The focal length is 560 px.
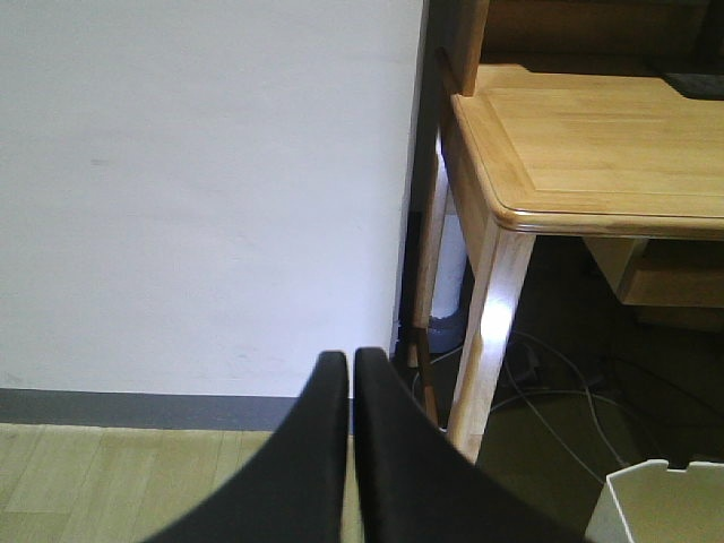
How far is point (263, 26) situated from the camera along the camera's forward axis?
717 millimetres

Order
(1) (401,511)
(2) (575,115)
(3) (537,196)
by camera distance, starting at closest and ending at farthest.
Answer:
(1) (401,511), (3) (537,196), (2) (575,115)

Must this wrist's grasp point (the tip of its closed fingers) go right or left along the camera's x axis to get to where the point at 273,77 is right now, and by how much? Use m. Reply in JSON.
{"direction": "left", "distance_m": 0.103}

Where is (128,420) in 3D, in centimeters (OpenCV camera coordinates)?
(-45.8, 35.8, 116.6)

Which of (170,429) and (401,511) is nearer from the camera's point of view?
(401,511)

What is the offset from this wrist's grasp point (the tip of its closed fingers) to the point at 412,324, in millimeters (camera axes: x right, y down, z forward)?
(147, 152, 1203)

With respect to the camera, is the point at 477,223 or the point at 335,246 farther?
the point at 335,246

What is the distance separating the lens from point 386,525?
0.061m

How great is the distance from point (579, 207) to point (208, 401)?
33.89 inches

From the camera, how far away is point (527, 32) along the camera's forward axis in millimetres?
930

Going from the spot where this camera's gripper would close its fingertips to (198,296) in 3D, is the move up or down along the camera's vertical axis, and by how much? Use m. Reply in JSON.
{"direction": "down", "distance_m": 0.057}

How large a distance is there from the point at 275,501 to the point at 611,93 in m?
0.845

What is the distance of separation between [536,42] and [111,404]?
105.1 centimetres

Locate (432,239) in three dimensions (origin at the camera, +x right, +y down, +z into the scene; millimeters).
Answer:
(172, -17, 1163)

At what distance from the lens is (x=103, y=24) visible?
2.349ft

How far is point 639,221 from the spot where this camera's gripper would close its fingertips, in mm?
486

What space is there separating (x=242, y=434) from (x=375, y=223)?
58.3 centimetres

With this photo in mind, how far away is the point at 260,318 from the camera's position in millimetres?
1009

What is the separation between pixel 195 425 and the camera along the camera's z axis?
1176mm

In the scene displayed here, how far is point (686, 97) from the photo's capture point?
78.0 cm

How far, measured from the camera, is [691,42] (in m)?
0.900

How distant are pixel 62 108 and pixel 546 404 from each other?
3.753 feet

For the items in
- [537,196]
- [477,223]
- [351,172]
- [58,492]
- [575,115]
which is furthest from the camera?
[58,492]

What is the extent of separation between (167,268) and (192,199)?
0.150 m

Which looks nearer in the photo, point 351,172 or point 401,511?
point 401,511

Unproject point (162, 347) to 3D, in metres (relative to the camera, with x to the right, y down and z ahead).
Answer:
(-0.352, 0.189, 1.056)

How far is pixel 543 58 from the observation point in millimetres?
918
